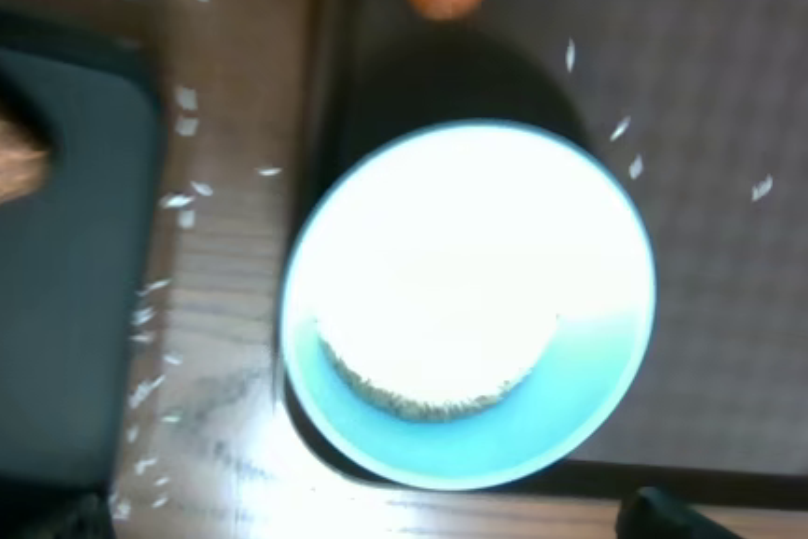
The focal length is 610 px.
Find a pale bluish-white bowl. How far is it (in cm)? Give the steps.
Pixel: (480, 450)
Edge pixels: (467, 122), (467, 487)
Span in pixels = 487 - 122 = 365 px
Real span ≈ 12.0 cm
Distance = focal length × real span / span in pixels = 610 × 12.0 / 365 = 20.1 cm
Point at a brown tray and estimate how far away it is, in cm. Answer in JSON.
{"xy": [779, 413], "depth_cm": 27.4}
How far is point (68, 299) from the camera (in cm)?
22.1
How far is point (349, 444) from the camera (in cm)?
20.1
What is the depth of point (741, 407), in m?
0.27
